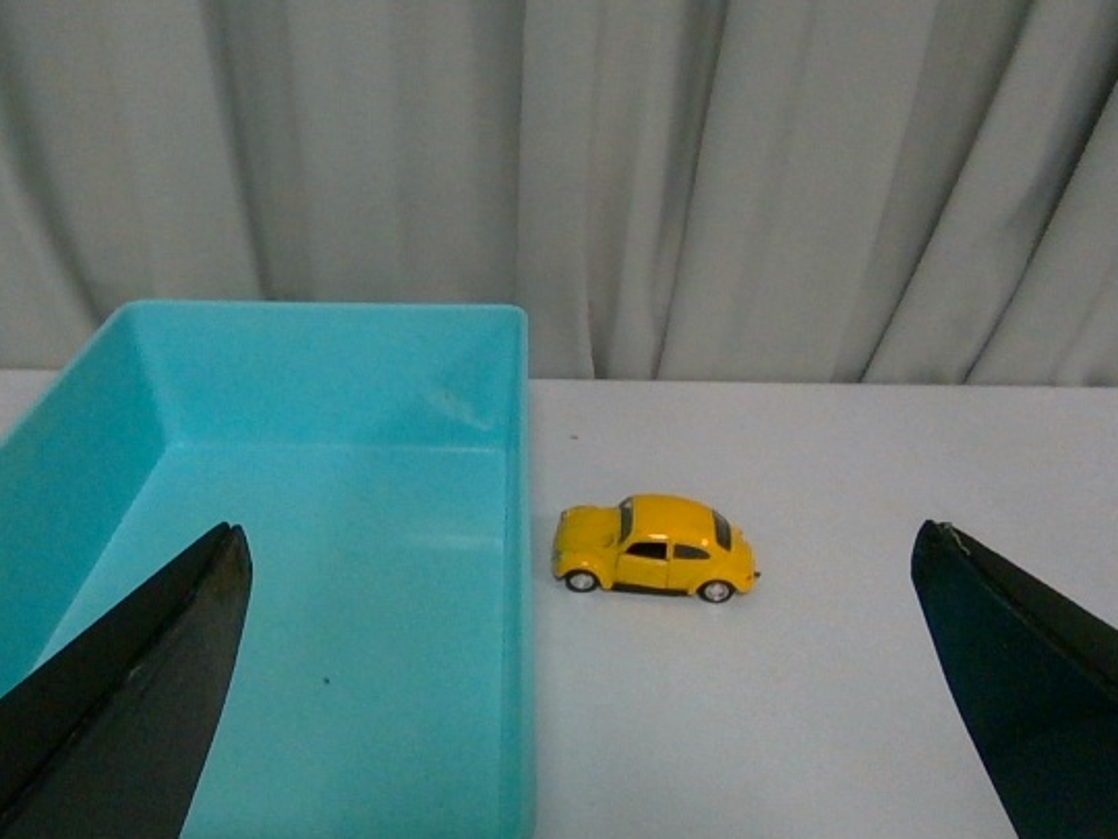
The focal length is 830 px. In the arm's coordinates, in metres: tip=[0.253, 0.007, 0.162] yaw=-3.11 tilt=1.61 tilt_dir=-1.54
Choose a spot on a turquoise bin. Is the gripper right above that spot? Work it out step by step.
Turquoise bin: pixel (377, 748)
Going straight down, the gripper lands: below the image
Error right in the image ≈ -0.051 m
Error up in the image ≈ 0.145 m
Image right, in the arm's axes = (cos(yaw), sin(yaw)) = (cos(-3.11), sin(-3.11)) = (-1.000, -0.032)
Image up, in the arm's axes = (-sin(yaw), cos(yaw)) = (0.032, -1.000)
Move = error right × image right + error up × image up = -0.051 × (-1.000, -0.032) + 0.145 × (0.032, -1.000) = (0.056, -0.143) m
New position = tip + move = (0.253, 0.007) + (0.056, -0.143) = (0.309, -0.136) m
Distance to move = √(0.056² + (-0.143)²) = 0.154 m
Lined up (within 0.02 m)? 0.154 ≥ 0.02, so no
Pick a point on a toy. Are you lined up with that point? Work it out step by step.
Toy: pixel (649, 541)
Going straight down, the gripper lands: below the image
Error right in the image ≈ 0.069 m
Error up in the image ≈ 0.230 m
Image right, in the arm's axes = (cos(yaw), sin(yaw)) = (cos(-3.11), sin(-3.11)) = (-1.000, -0.032)
Image up, in the arm's axes = (-sin(yaw), cos(yaw)) = (0.032, -1.000)
Move = error right × image right + error up × image up = 0.069 × (-1.000, -0.032) + 0.230 × (0.032, -1.000) = (-0.062, -0.232) m
New position = tip + move = (0.253, 0.007) + (-0.062, -0.232) = (0.191, -0.225) m
Distance to move = √((-0.062)² + (-0.232)²) = 0.240 m
Lined up (within 0.02 m)? 0.240 ≥ 0.02, so no
